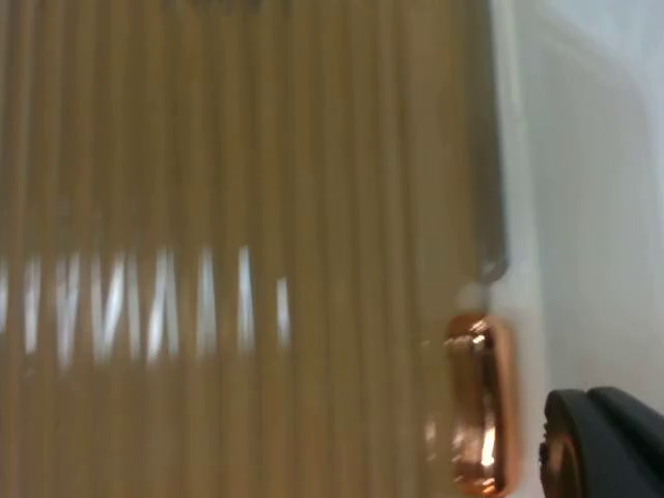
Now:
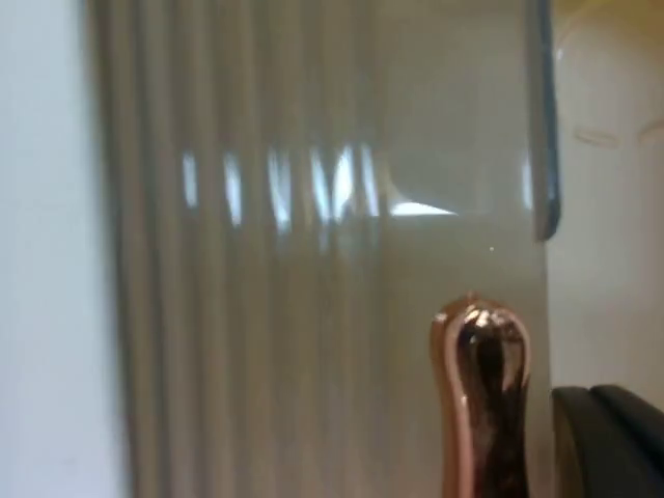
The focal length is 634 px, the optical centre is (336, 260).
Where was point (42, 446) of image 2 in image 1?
out of view
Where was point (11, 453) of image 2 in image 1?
out of view
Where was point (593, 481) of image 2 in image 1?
on the gripper
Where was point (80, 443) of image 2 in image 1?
out of view
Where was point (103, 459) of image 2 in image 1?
out of view
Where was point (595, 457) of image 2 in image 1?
on the gripper
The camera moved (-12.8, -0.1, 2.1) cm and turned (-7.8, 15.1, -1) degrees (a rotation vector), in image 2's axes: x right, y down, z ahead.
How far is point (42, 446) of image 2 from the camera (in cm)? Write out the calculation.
Same point in image 1: out of view, so can't triangulate
Estimated depth ~ 36.9 cm
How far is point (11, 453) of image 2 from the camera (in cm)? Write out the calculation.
Same point in image 1: out of view, so can't triangulate
Estimated depth ~ 36.9 cm
